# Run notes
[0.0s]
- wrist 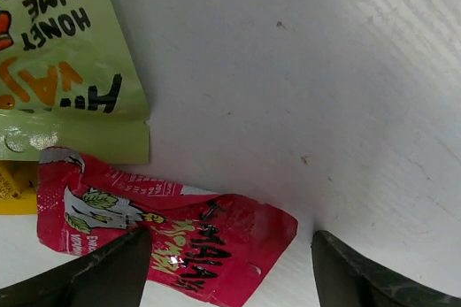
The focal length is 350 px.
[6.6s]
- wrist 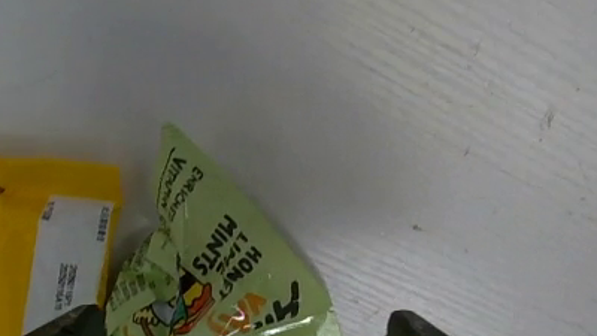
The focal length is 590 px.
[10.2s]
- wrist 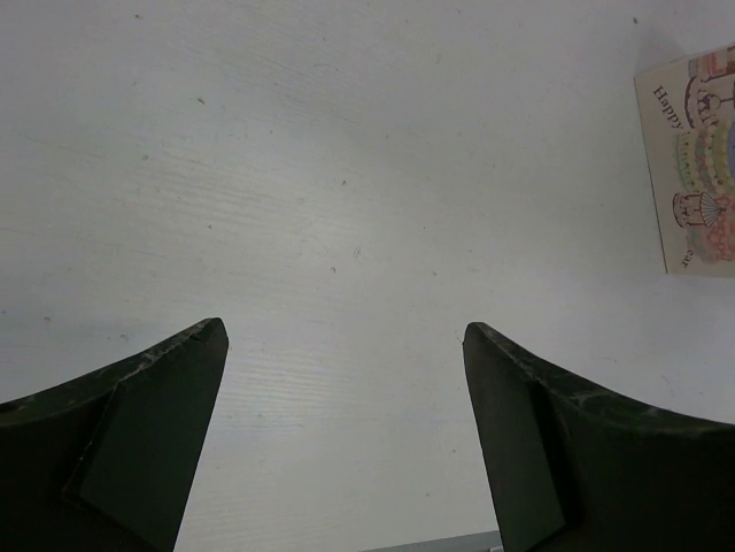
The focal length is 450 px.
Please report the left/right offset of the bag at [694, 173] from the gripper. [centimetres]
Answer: Right 32.0cm.
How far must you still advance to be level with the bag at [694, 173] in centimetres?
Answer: About 26.6cm.
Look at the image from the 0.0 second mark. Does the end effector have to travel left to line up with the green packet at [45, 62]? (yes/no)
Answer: Yes.
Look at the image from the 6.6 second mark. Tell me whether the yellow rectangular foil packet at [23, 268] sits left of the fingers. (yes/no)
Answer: Yes.
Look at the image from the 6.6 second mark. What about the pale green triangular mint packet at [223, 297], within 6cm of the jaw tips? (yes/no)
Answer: Yes.
